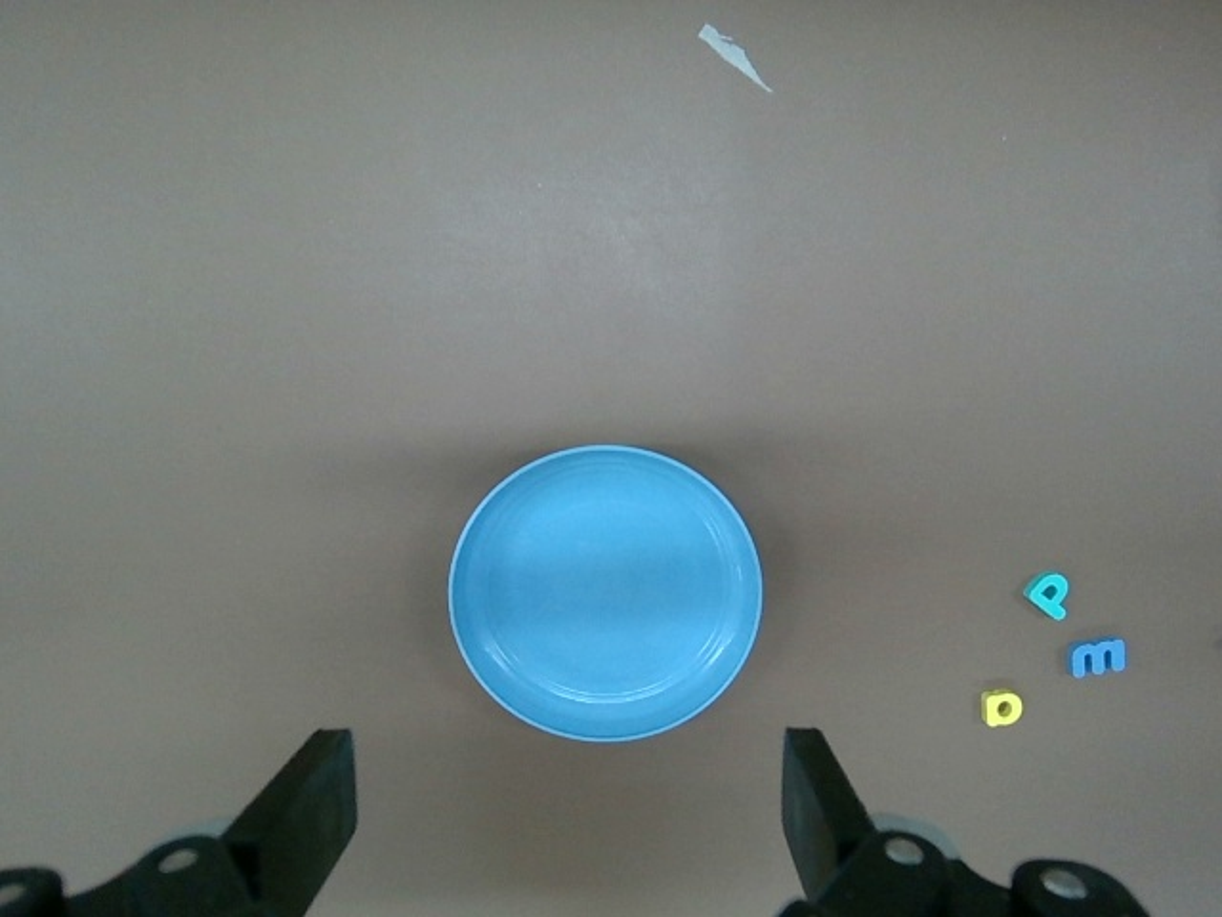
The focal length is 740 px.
the blue plate, width
No need to be exact. Write numbers in words. Answer: twenty centimetres
What depth does the camera see the blue plate at? No need to be exact. Write numbers in words. Answer: forty-eight centimetres
